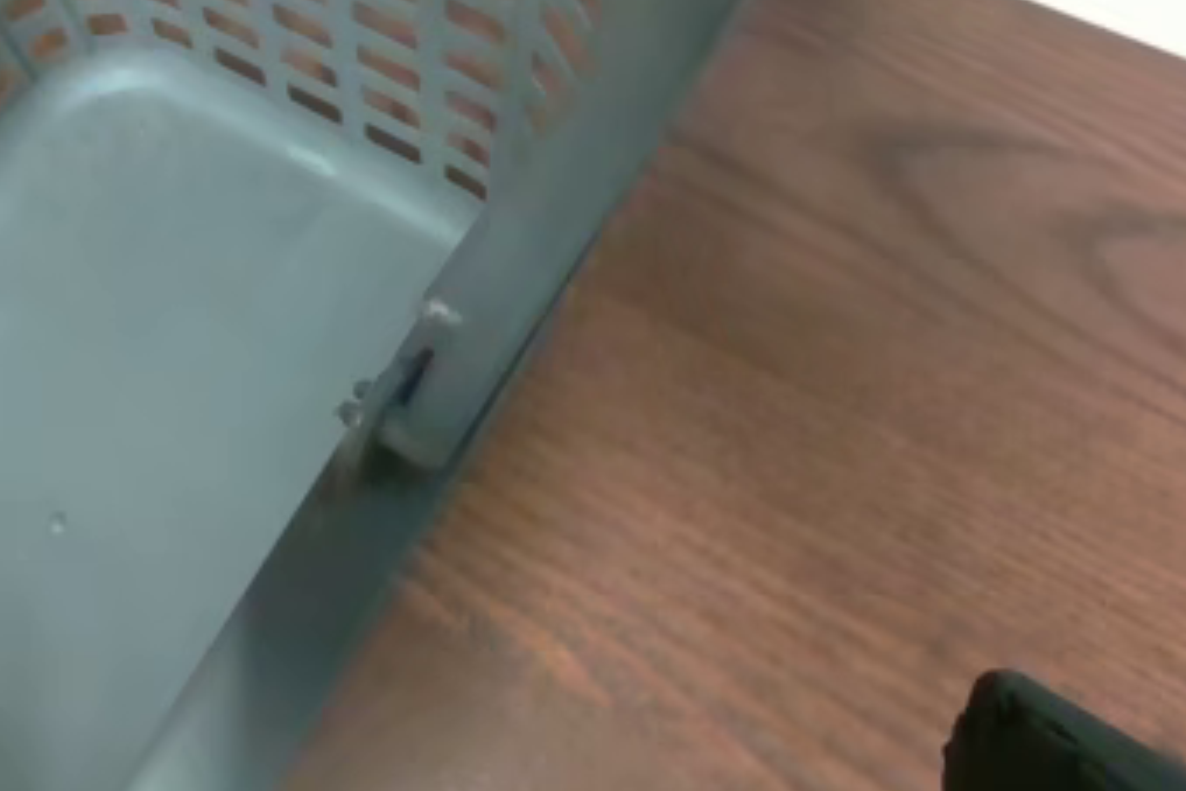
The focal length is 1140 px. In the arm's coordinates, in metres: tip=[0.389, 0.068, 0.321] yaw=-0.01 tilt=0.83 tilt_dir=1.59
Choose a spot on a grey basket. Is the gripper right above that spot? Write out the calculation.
Grey basket: pixel (120, 36)
Spot straight below the gripper: (462, 762)
Gap right in the picture ≈ -0.139 m
Gap up in the picture ≈ 0.270 m
Picture right, in the arm's axes = (cos(yaw), sin(yaw)) = (cos(-0.01), sin(-0.01)) = (1.000, -0.010)
Picture up, in the arm's axes = (-sin(yaw), cos(yaw)) = (0.010, 1.000)
Move = gap right × picture right + gap up × picture up = -0.139 × (1.000, -0.010) + 0.270 × (0.010, 1.000) = (-0.136, 0.271) m
Target = tip + move = (0.389, 0.068) + (-0.136, 0.271) = (0.253, 0.339) m
Distance to move = √((-0.136)² + 0.271²) = 0.303 m
Lined up (within 0.02 m)? 0.303 ≥ 0.02, so no
